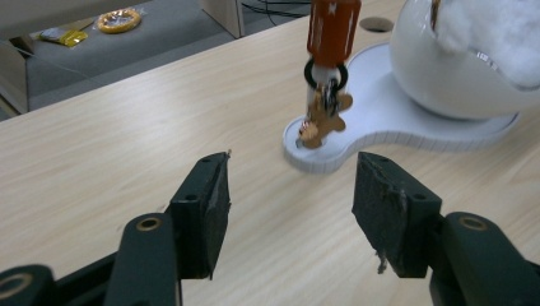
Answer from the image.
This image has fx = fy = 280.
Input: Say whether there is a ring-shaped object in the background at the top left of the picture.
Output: Yes, there is one.
Input: Seen from the camera, which is farther off, the point at column 352, row 153 or the orange-red sleeve at column 331, row 24?
Output: Farther: the point at column 352, row 153
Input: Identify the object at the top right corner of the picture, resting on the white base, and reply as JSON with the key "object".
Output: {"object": "a rounded, glossy white container with fluffy white material in it"}
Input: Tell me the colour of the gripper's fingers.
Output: The gripper's fingers are black.
